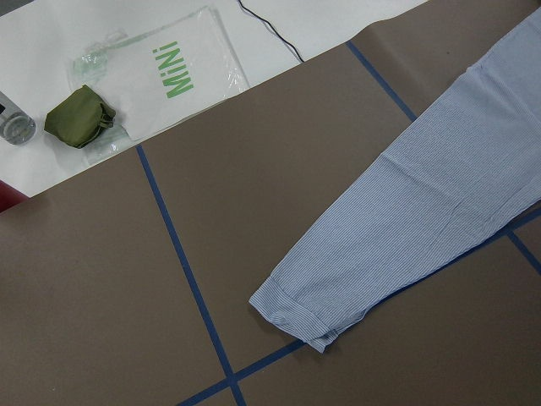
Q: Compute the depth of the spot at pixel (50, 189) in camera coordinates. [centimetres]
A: 64.3 cm.
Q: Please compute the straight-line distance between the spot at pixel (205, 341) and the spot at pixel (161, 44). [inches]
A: 26.9 in.
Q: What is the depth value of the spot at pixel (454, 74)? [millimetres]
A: 619 mm.
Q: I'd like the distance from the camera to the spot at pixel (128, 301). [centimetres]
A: 54.5 cm.
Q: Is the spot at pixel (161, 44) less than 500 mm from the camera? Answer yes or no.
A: No.
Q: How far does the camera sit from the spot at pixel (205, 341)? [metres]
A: 0.507 m.
